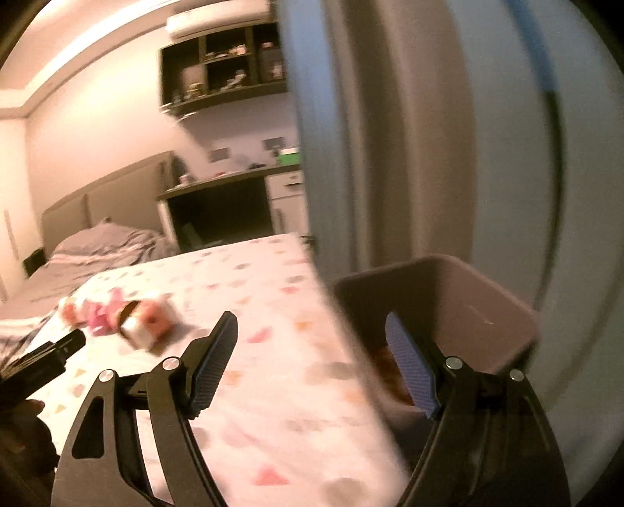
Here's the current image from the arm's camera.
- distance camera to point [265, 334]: 31.5 centimeters
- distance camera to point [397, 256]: 48.1 centimeters
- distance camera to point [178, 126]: 155.3 centimeters
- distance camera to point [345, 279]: 34.1 centimeters
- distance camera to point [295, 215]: 146.2 centimeters
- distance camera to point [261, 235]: 160.9 centimeters
